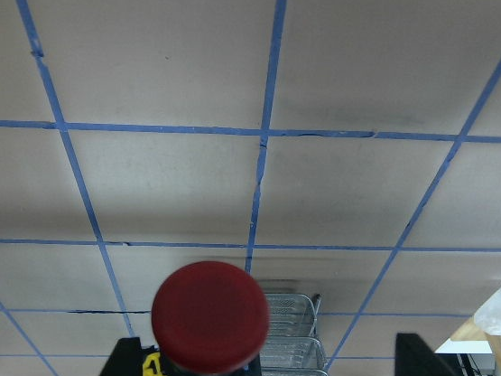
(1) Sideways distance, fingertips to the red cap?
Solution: Left by 0.02 m.
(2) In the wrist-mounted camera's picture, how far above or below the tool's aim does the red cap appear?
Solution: Up by 0.02 m.
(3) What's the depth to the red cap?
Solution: 0.13 m.
